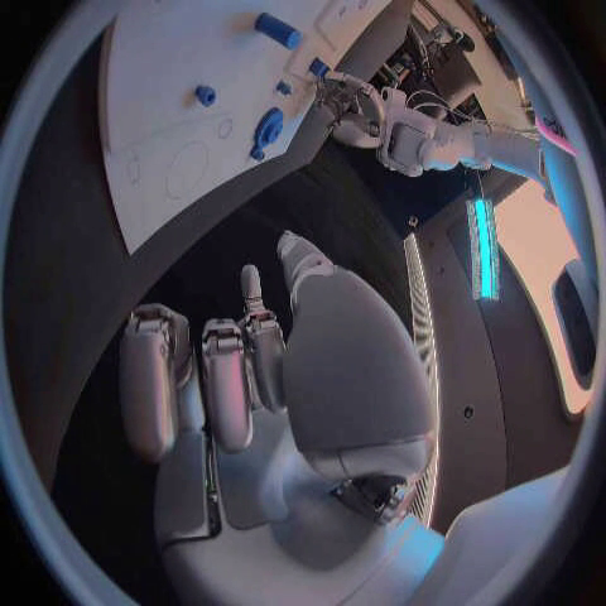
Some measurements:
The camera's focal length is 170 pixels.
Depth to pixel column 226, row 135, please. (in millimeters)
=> 169 mm
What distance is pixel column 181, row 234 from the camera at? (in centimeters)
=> 25 cm
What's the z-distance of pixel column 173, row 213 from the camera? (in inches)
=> 7 in
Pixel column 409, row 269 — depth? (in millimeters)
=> 2399 mm
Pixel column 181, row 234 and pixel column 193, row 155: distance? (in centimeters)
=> 14 cm
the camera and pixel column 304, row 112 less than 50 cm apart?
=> Yes
